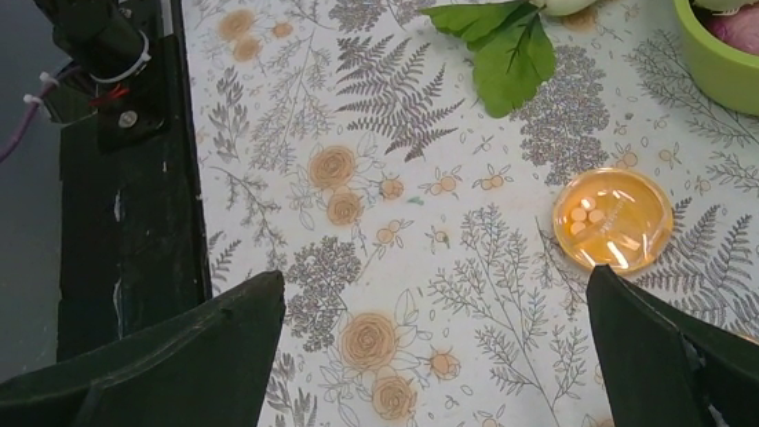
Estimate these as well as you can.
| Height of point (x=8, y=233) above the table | 0.0 centimeters |
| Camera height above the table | 34.9 centimeters |
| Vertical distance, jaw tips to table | 21.0 centimeters |
